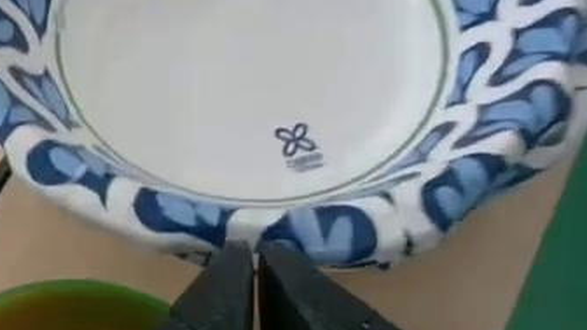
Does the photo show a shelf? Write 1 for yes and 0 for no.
0
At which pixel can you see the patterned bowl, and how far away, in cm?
(x=250, y=21), 20 centimetres
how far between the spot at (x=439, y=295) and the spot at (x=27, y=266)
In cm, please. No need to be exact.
17 centimetres
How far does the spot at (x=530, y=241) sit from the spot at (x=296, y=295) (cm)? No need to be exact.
17 centimetres
